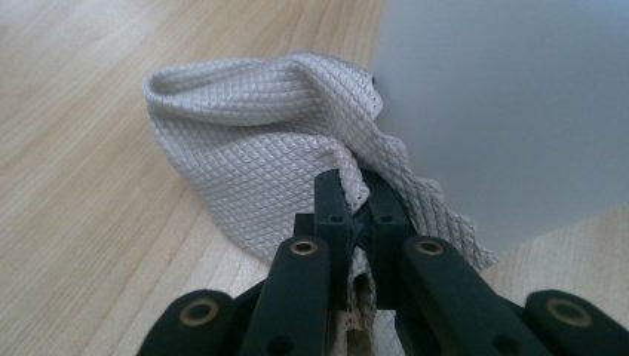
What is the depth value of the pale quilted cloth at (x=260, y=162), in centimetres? roughly 10.1 centimetres
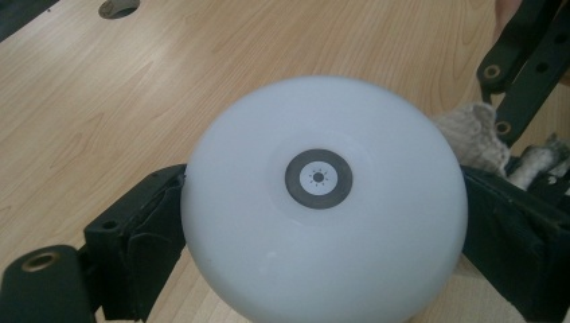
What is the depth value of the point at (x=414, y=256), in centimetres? roughly 6.8 centimetres
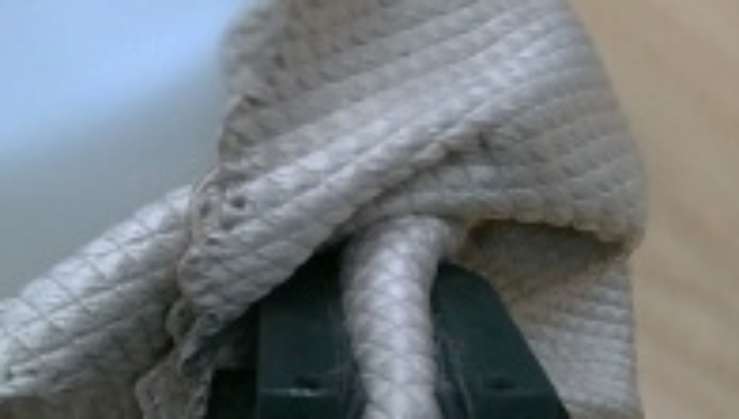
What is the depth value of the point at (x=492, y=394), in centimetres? roughly 7.5 centimetres
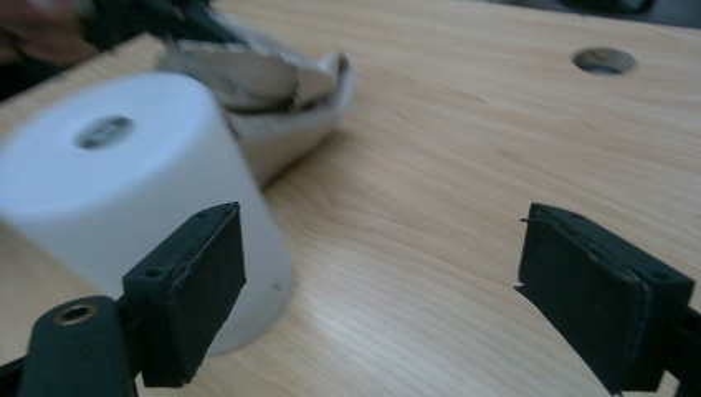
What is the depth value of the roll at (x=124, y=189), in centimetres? roughly 11.5 centimetres
